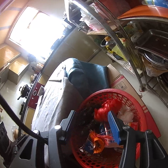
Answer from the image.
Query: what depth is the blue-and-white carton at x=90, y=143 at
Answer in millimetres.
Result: Roughly 179 millimetres from the viewpoint.
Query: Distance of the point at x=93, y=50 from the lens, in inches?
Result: 60.8 inches or so.
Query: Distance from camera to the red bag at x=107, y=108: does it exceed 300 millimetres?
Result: No.
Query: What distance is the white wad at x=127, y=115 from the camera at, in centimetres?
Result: It's 18.7 centimetres away.
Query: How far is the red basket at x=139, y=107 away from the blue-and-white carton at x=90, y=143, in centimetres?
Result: About 16.5 centimetres, straight-line.
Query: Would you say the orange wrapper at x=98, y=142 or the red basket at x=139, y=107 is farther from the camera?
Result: The orange wrapper lies farther out.
